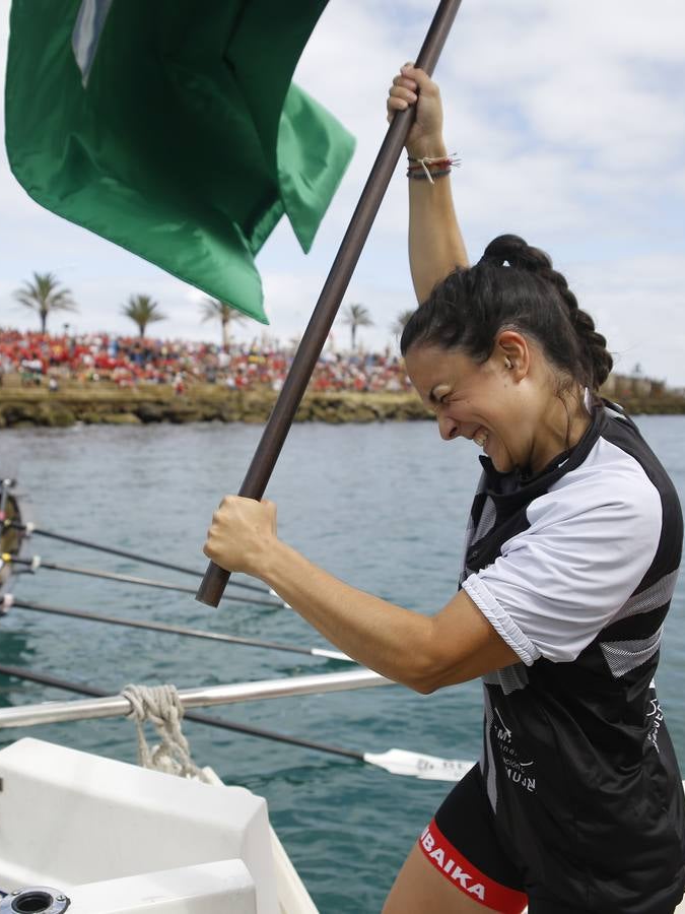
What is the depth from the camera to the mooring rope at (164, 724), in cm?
260.7
